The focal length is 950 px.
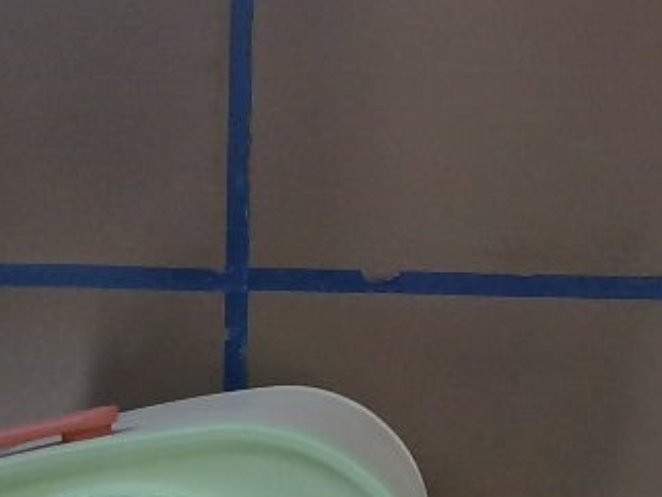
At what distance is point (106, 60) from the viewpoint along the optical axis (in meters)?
0.430

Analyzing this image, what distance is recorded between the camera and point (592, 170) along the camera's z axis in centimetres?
40.7

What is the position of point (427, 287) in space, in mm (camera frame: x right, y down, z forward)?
(42, 17, 413)

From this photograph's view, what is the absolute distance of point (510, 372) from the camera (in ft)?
1.340

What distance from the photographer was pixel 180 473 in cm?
25.9

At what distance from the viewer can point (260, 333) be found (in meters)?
0.421

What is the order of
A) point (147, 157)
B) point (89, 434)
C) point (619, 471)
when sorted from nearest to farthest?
1. point (89, 434)
2. point (619, 471)
3. point (147, 157)

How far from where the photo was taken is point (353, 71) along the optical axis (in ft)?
1.374

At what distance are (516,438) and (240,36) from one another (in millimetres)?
210

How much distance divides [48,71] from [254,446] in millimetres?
237

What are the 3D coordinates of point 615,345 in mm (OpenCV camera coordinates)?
(124, 42, 404)

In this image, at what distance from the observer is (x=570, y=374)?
0.406 meters

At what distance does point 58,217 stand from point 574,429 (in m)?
0.242

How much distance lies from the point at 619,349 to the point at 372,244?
0.118 meters

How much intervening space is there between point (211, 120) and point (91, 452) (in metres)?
0.197

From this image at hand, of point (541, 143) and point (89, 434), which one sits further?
point (541, 143)

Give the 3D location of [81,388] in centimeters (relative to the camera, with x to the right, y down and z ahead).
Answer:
(-10.8, 6.2, 42.9)

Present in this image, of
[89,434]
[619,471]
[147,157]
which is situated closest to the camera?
[89,434]

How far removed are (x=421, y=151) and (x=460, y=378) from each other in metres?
0.100

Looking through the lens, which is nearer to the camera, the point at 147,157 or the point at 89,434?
the point at 89,434

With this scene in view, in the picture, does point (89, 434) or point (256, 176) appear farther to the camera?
point (256, 176)

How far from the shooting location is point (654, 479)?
15.77 inches

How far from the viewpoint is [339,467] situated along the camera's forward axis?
25.7 centimetres
